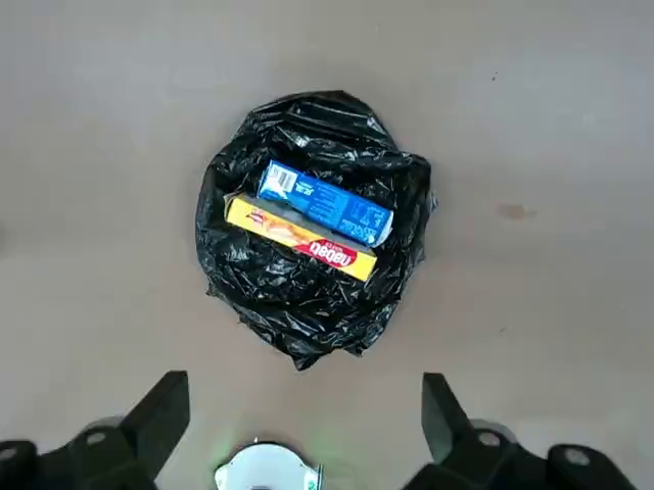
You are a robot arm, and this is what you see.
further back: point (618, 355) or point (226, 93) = Point (618, 355).
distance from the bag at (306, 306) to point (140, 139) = 0.340 meters.
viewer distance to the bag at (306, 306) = 0.621 meters.
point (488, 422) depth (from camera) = 0.726 meters.
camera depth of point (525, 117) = 0.557 meters.
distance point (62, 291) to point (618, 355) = 0.936 meters.
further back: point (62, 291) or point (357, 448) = Point (357, 448).
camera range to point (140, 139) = 0.548 meters.
